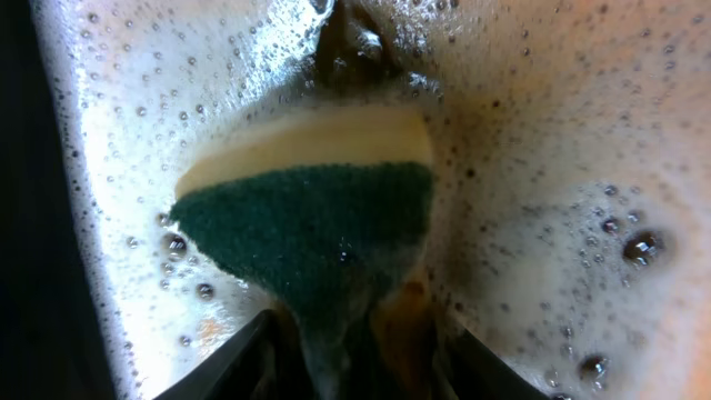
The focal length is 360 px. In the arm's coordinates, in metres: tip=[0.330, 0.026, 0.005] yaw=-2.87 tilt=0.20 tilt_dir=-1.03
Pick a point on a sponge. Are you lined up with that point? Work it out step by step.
Sponge: pixel (302, 206)
Where the gripper would land: (351, 330)
Offset right in the image ≈ -0.009 m
Offset up in the image ≈ 0.039 m
Image right, in the arm's axes = (cos(yaw), sin(yaw)) = (cos(-2.87), sin(-2.87)) = (-0.963, -0.268)
Image up, in the arm's axes = (-sin(yaw), cos(yaw)) = (0.268, -0.963)
Move = offset right × image right + offset up × image up = -0.009 × (-0.963, -0.268) + 0.039 × (0.268, -0.963) = (0.019, -0.035) m
New position = tip + move = (0.330, 0.026) + (0.019, -0.035) = (0.349, -0.009) m
Distance to move = √(0.019² + (-0.035)²) = 0.040 m
Lined up (within 0.02 m)? 0.040 ≥ 0.02, so no
